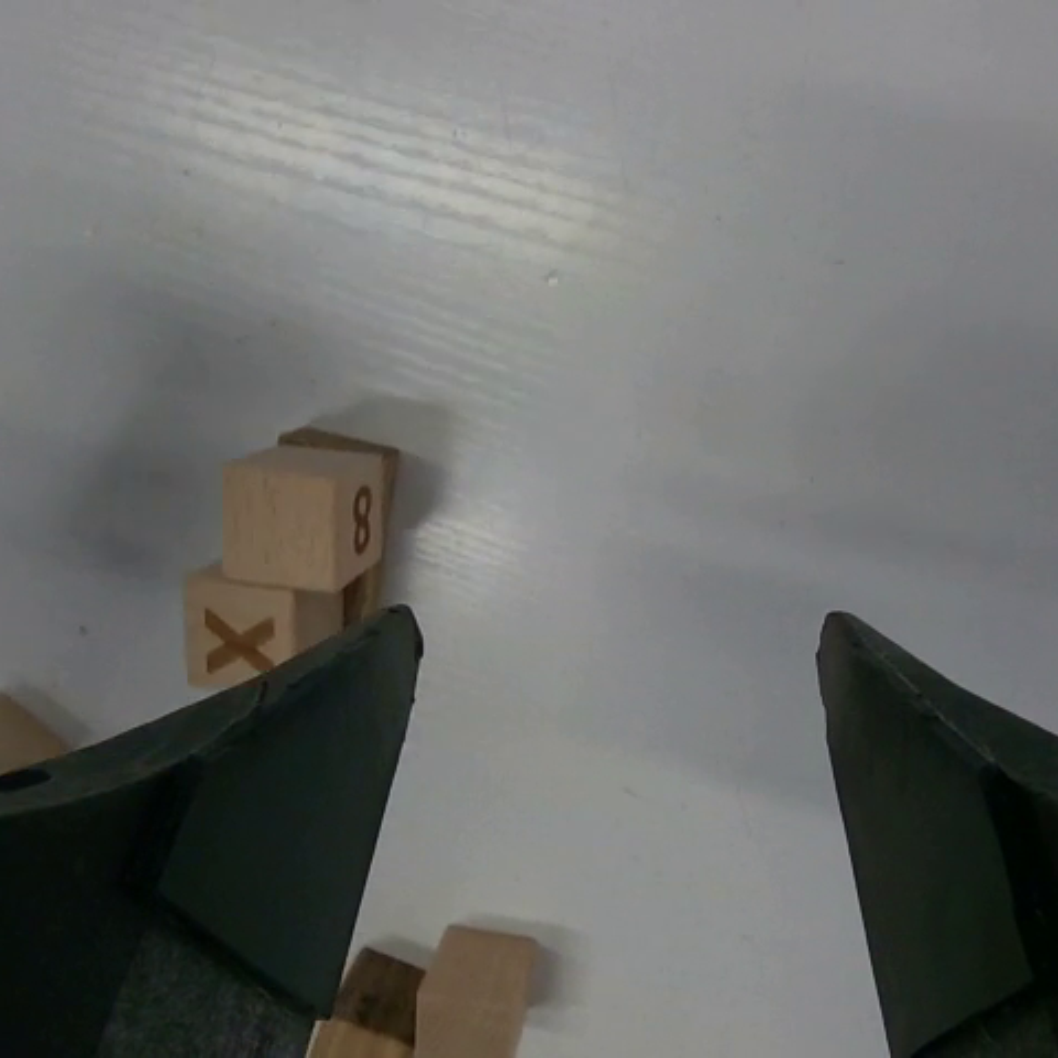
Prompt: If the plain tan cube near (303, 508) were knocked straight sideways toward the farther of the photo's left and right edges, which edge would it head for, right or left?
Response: right

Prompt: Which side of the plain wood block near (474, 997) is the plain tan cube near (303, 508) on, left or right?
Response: left

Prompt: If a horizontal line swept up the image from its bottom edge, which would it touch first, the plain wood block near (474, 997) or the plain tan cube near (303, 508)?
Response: the plain wood block

